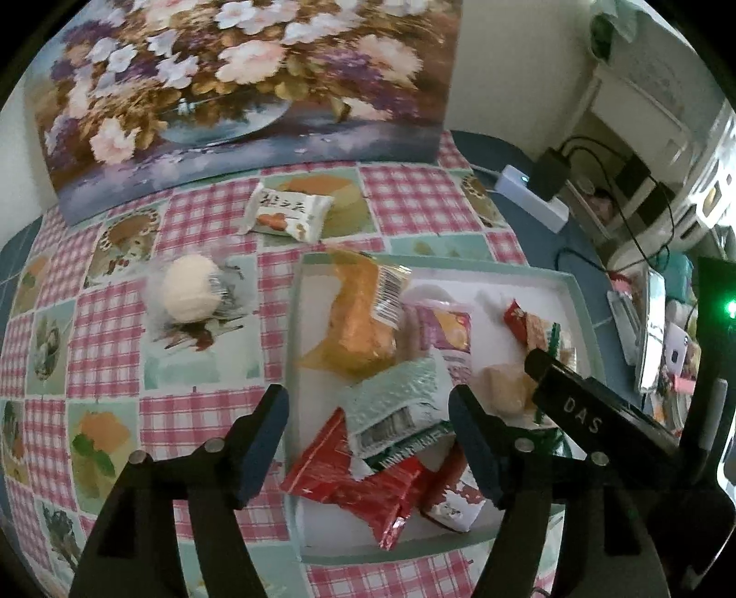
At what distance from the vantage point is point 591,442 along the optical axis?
75 mm

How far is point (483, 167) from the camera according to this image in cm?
36.5

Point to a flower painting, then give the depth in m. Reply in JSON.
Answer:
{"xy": [239, 91], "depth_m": 0.218}

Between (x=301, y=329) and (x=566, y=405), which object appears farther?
(x=301, y=329)

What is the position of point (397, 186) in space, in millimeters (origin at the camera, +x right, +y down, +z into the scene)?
(37, -156, 314)

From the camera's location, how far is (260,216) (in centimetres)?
24.5

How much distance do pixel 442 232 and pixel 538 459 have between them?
0.856 ft

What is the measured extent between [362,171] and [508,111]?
1.115 ft

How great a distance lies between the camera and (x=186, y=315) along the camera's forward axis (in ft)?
0.624

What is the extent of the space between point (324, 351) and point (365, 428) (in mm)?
57

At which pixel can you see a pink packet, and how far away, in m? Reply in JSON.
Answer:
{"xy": [448, 329], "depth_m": 0.196}

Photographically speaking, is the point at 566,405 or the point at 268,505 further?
the point at 268,505

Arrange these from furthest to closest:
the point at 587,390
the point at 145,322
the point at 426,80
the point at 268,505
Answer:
the point at 426,80 → the point at 145,322 → the point at 268,505 → the point at 587,390

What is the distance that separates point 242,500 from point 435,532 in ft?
0.575

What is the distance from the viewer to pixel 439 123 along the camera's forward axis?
30.0 centimetres

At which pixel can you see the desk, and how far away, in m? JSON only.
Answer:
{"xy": [193, 413], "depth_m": 0.183}

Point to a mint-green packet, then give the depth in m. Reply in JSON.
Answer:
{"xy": [395, 405], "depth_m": 0.146}

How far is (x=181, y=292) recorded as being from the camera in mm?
185

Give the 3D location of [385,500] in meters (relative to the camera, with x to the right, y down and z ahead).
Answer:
(0.011, 0.112, 0.144)

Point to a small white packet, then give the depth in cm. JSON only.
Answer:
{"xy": [287, 212], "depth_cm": 25.2}

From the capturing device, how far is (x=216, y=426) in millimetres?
182

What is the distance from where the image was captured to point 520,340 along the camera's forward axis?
239mm

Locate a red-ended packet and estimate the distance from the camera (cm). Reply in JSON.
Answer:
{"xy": [528, 322], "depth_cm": 22.3}
